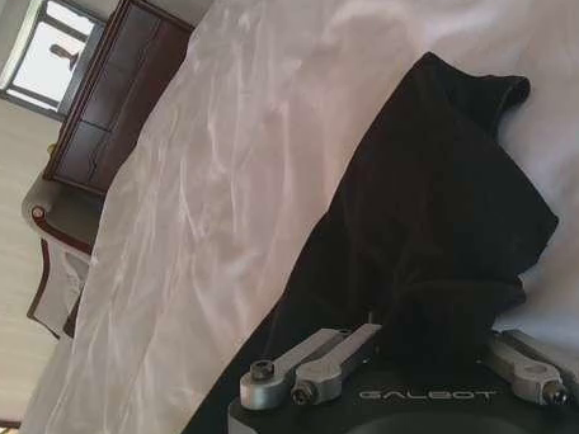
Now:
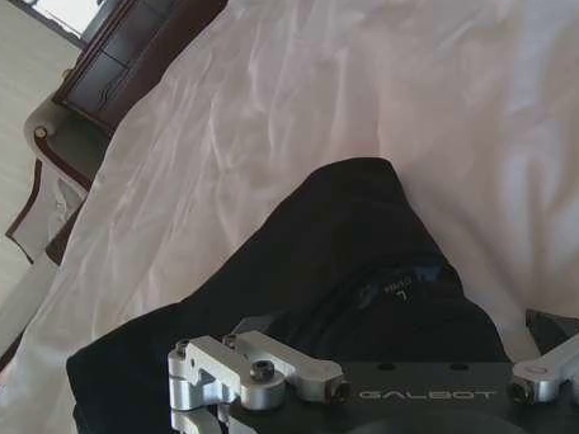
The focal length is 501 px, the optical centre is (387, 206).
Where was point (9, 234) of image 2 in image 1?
[30, 315]
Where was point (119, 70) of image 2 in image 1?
[102, 135]
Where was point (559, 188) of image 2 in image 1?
hidden
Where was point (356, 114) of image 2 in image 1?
[302, 174]
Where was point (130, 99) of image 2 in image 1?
[118, 160]
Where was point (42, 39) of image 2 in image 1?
[22, 120]
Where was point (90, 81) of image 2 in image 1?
[76, 152]
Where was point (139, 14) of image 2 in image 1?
[109, 77]
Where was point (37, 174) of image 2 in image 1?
[45, 254]
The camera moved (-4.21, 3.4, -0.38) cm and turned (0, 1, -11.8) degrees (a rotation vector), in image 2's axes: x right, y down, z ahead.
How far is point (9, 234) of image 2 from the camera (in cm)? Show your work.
Same point in image 1: (30, 315)
Lens distortion: small
Corrected for the turn = (30, 315) rotated by (0, -1, 11.8) degrees = (2, 239)
Disparity in x = 2 - 9 = -7 px, too small to triangulate
Depth ≈ 341.2 cm
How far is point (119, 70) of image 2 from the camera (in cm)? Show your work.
Same point in image 1: (102, 135)
Lens distortion: small
Corrected for the turn = (102, 135) rotated by (0, -1, 11.8) degrees = (111, 76)
Disparity in x = 111 - 119 = -8 px, too small to triangulate
Depth ≈ 283.7 cm
